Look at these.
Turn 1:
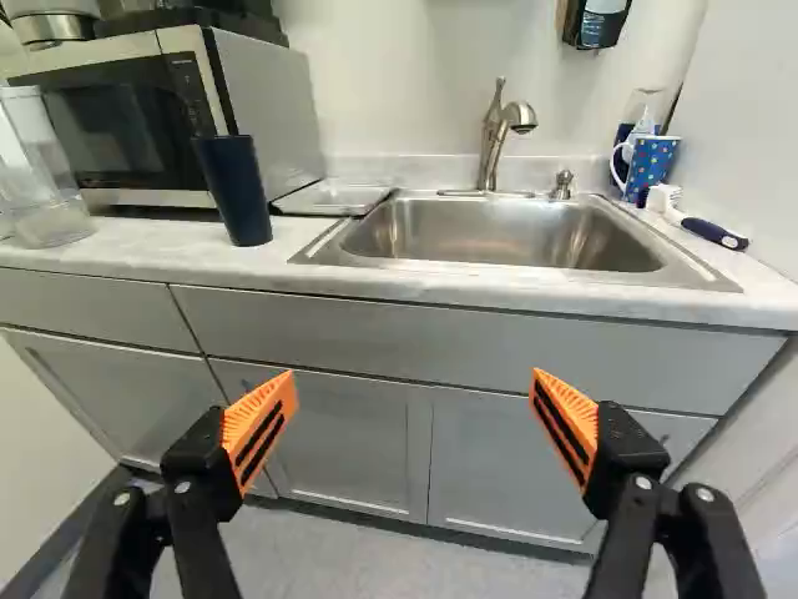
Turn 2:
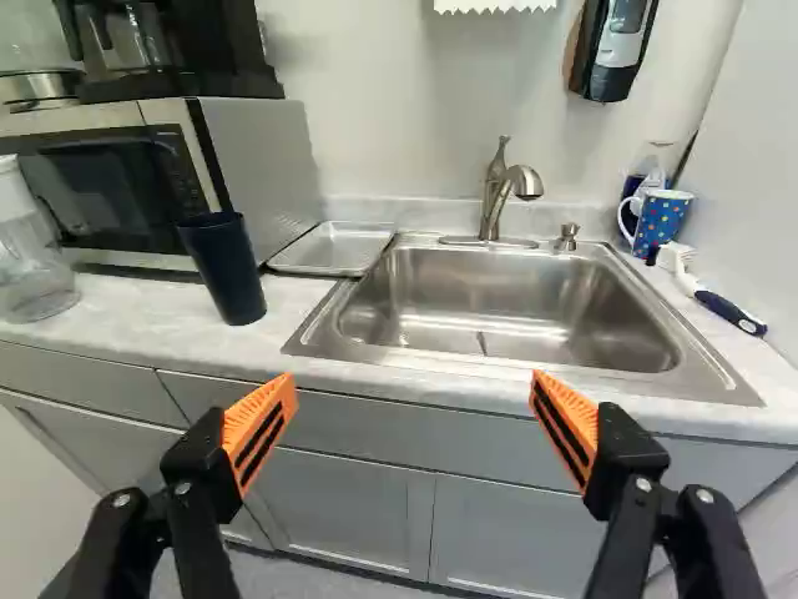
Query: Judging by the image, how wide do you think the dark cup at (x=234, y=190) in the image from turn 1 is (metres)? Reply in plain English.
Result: About 0.081 metres, judging by the image.
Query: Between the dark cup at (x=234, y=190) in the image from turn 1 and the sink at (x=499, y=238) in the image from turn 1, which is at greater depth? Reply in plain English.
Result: The farther one is the sink.
